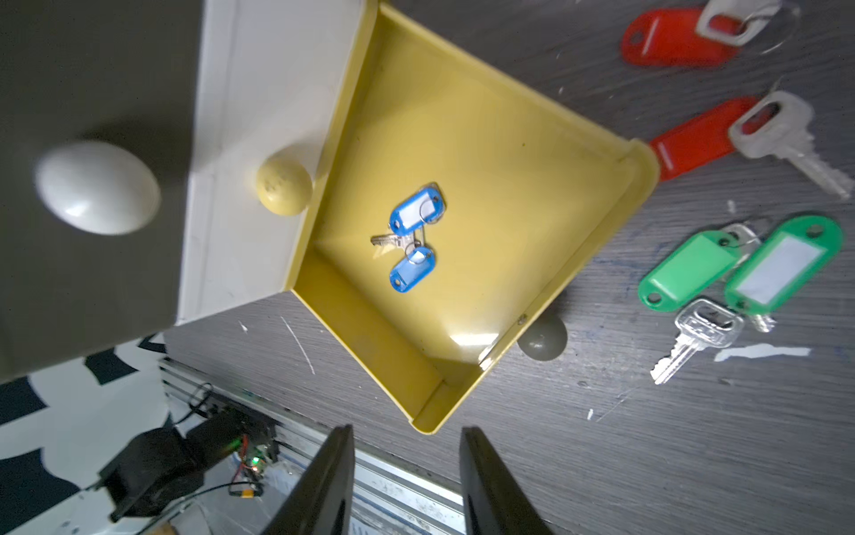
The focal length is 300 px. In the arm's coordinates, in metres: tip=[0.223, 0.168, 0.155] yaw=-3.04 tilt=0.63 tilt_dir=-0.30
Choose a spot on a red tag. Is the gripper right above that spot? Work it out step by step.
Red tag: at (696, 143)
Going straight down, the gripper lands at: (513, 325)
Gap right in the image ≈ 0.072 m
Gap up in the image ≈ 0.095 m
Image right, in the arm's axes = (cos(yaw), sin(yaw)) = (cos(-3.04), sin(-3.04)) = (-0.995, -0.101)
Image up, in the arm's axes = (-sin(yaw), cos(yaw)) = (0.101, -0.995)
Move = gap right * image right + gap up * image up = 0.072 * (-0.995, -0.101) + 0.095 * (0.101, -0.995) = (-0.062, -0.102) m
Target = tip + move = (0.223, 0.168) + (-0.062, -0.102) = (0.161, 0.066) m
Distance to move = sqrt((-0.062)^2 + (-0.102)^2) = 0.119 m
Lined up (within 0.02 m)? 0.119 >= 0.02, so no
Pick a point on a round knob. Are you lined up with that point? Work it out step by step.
Round knob: at (96, 184)
Going straight down, the gripper lands at: (513, 325)
Gap right in the image ≈ -0.099 m
Gap up in the image ≈ 0.073 m
Image right, in the arm's axes = (cos(yaw), sin(yaw)) = (cos(-3.04), sin(-3.04)) = (-0.995, -0.101)
Image up, in the arm's axes = (-sin(yaw), cos(yaw)) = (0.101, -0.995)
Move = gap right * image right + gap up * image up = -0.099 * (-0.995, -0.101) + 0.073 * (0.101, -0.995) = (0.106, -0.063) m
Target = tip + move = (0.223, 0.168) + (0.106, -0.063) = (0.329, 0.105) m
Distance to move = sqrt(0.106^2 + (-0.063)^2) = 0.123 m
Lined up (within 0.02 m)? 0.123 >= 0.02, so no
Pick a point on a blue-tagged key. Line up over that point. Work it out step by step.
Blue-tagged key: at (423, 208)
Going straight down, the gripper lands at: (513, 325)
Gap right in the image ≈ -0.082 m
Gap up in the image ≈ 0.062 m
Image right, in the arm's axes = (cos(yaw), sin(yaw)) = (cos(-3.04), sin(-3.04)) = (-0.995, -0.101)
Image up, in the arm's axes = (-sin(yaw), cos(yaw)) = (0.101, -0.995)
Move = gap right * image right + gap up * image up = -0.082 * (-0.995, -0.101) + 0.062 * (0.101, -0.995) = (0.088, -0.053) m
Target = tip + move = (0.223, 0.168) + (0.088, -0.053) = (0.311, 0.115) m
Distance to move = sqrt(0.088^2 + (-0.053)^2) = 0.103 m
Lined up to begin with (within 0.02 m)? 0.103 >= 0.02, so no
